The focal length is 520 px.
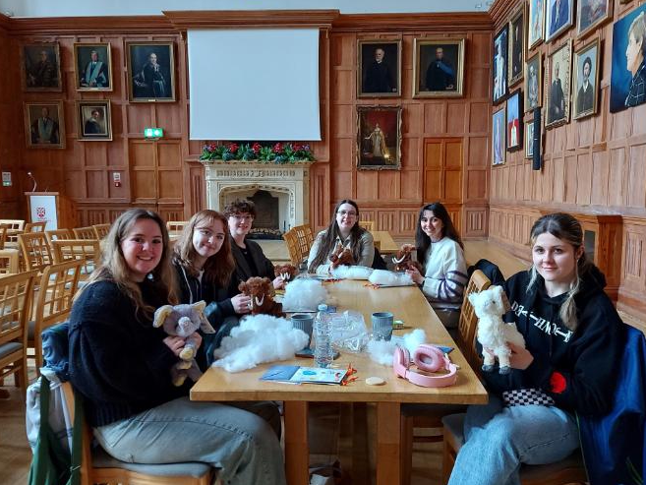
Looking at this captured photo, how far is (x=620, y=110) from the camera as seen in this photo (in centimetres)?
542

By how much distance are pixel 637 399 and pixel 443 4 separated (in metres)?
10.3

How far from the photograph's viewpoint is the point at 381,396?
1490 mm

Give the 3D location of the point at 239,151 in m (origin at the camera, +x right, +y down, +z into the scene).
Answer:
(-1.65, -1.81, 10.42)

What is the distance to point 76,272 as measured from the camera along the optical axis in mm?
3561

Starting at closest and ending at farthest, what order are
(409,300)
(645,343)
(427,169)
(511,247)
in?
(645,343)
(409,300)
(511,247)
(427,169)

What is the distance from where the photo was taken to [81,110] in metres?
10.9

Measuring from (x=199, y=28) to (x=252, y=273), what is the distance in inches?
338

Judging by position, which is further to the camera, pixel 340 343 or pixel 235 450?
pixel 340 343

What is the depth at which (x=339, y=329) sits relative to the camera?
2.01 m

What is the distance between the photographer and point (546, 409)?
5.35 ft

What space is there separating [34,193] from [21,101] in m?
2.21

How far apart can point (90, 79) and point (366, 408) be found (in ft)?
33.6

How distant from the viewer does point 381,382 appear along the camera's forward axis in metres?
1.56

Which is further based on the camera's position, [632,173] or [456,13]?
[456,13]

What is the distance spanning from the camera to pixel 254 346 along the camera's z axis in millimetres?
1781

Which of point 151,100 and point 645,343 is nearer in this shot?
point 645,343

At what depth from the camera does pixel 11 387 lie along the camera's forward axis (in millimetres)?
3491

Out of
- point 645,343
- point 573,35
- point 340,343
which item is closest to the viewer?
point 645,343

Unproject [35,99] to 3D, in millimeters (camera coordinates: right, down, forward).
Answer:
(-5907, -2932, 11008)

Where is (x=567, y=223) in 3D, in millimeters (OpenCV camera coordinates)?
(856, -65, 1791)

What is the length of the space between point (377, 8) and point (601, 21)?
18.3 feet

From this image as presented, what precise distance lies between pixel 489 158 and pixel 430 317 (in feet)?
29.2
